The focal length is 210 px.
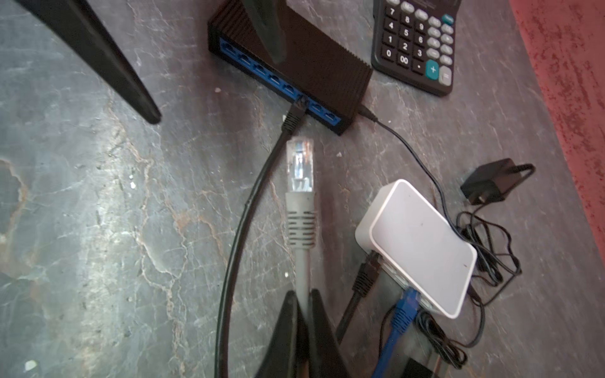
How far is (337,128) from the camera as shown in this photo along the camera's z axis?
20.3cm

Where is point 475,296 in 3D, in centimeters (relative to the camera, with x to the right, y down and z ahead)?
(16.6, 10.0, 19.9)

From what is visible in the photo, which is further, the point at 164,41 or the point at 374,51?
the point at 374,51

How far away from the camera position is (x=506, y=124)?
0.314 m

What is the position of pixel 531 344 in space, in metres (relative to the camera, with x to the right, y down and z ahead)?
(0.258, 0.167, 0.235)

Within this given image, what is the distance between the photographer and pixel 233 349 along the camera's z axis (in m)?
0.146

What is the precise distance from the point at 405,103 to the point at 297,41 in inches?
5.77

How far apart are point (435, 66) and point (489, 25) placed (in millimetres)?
227

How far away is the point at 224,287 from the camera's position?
15.0 centimetres

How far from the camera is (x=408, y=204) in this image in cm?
19.2

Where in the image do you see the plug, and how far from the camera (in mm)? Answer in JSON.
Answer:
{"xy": [299, 164], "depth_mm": 90}

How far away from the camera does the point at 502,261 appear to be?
0.250 metres

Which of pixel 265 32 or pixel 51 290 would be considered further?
pixel 51 290

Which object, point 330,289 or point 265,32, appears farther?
point 330,289

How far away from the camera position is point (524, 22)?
416 millimetres

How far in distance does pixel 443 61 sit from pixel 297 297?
0.316m

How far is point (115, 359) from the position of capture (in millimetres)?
126

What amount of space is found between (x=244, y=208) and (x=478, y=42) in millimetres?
441
